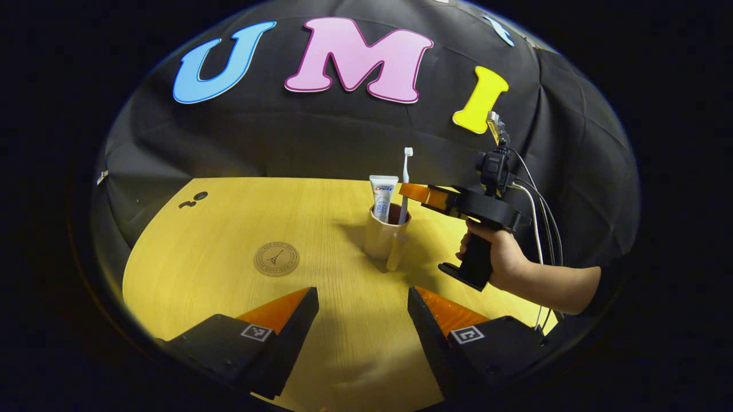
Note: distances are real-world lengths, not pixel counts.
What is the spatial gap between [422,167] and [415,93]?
0.29m

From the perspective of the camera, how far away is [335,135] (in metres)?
0.48

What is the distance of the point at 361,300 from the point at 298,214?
0.28 m

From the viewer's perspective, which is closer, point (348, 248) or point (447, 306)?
point (447, 306)

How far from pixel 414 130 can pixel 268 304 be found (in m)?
0.57

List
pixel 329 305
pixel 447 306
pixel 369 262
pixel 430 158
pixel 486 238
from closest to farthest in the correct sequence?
pixel 447 306 < pixel 486 238 < pixel 329 305 < pixel 369 262 < pixel 430 158

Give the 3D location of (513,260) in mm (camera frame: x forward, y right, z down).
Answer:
(159, 176, 67)

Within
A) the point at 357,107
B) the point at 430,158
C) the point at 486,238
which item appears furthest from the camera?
the point at 430,158

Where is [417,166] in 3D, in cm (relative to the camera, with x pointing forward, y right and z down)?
(59.9, 17.9, -17.3)

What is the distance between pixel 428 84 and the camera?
1.259ft

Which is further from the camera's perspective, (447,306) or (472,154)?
(472,154)

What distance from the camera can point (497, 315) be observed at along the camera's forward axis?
9.11 inches

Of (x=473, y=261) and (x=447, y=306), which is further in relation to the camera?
(x=473, y=261)

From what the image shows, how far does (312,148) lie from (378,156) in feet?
0.67

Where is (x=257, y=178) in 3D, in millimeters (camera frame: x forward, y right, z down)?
(546, -372, -126)

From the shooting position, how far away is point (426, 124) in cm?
48.5

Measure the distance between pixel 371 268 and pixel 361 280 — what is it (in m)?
0.04

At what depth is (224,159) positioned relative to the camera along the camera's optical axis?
458mm

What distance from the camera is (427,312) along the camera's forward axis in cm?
10.1

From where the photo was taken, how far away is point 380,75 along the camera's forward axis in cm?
35.3

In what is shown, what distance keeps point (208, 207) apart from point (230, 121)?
0.29 meters

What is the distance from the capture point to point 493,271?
18.2cm

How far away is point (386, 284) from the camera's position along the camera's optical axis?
11.75 inches
